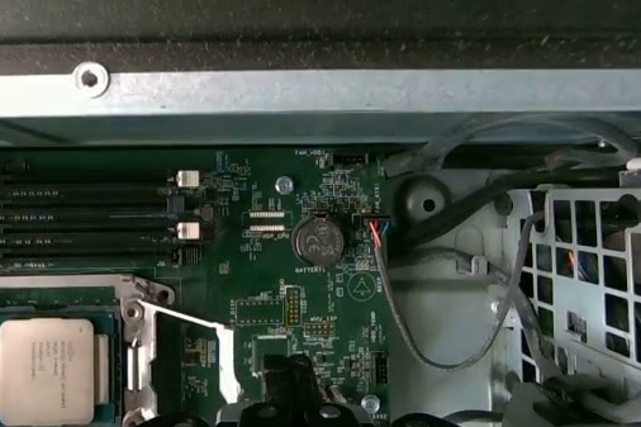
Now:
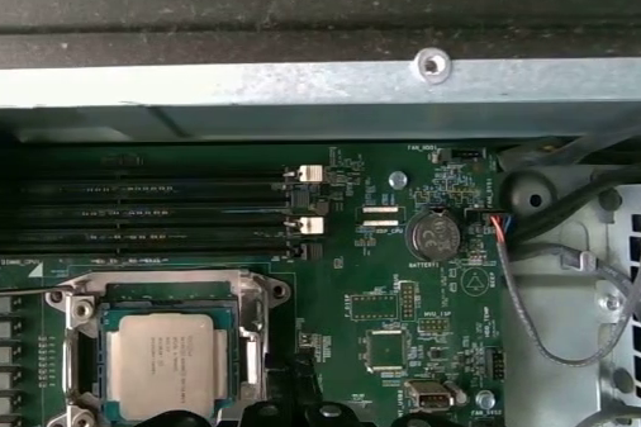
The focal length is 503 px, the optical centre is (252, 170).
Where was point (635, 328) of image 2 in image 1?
[522, 332]
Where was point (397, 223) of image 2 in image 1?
[283, 228]
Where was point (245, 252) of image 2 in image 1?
[129, 257]
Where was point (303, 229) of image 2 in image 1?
[180, 235]
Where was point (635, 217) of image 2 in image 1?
[522, 221]
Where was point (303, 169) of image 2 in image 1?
[180, 175]
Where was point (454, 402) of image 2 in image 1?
hidden
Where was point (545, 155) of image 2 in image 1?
[416, 161]
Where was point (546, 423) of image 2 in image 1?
hidden
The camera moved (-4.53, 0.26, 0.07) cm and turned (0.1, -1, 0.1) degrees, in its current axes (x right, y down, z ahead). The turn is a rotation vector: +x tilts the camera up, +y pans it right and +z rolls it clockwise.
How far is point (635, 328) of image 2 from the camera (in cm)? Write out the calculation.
Match in image 1: (522, 332)
Lens distortion: small
Without the rotation = (522, 332) rotated by (-0.1, 1, -0.1) degrees = (534, 334)
Parallax in x = 534 − 635 = -101 px
Pixels from centre = 534 − 252 = 282 px
Depth = (focal length × move right − pixels from centre × move ahead) ÷ parallax = (503 × (-4.53) − 282 × 0.07) ÷ (-101) = (-2278.59 − 19.74) ÷ (-101) = -2298.33 ÷ (-101) = 22.8 cm
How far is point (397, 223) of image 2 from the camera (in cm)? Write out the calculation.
Match in image 1: (283, 228)
Lens distortion: small
Without the rotation = (283, 228) rotated by (-0.1, 1, -0.1) degrees = (292, 229)
Parallax in x = 292 − 397 = -105 px
Pixels from centre = 292 − 252 = 40 px
Depth = (focal length × move right − pixels from centre × move ahead) ÷ parallax = (503 × (-4.53) − 40 × 0.07) ÷ (-105) = (-2278.59 − 2.8) ÷ (-105) = -2281.39 ÷ (-105) = 21.7 cm
